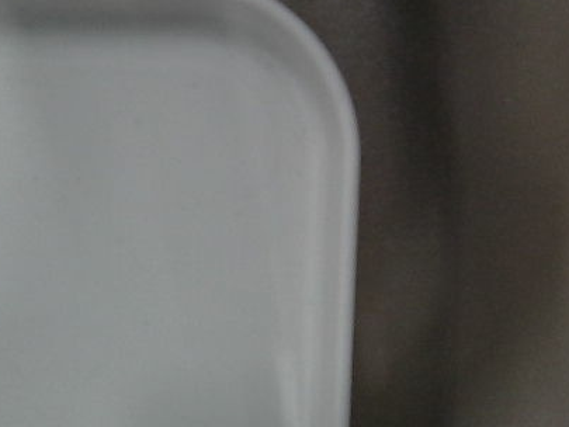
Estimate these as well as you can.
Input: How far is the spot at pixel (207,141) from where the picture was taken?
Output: 13.8 centimeters
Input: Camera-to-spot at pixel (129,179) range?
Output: 13.9 centimeters
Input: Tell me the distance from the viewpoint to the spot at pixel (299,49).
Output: 13.7 centimeters
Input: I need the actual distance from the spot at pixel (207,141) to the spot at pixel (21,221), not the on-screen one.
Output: 4.3 centimeters
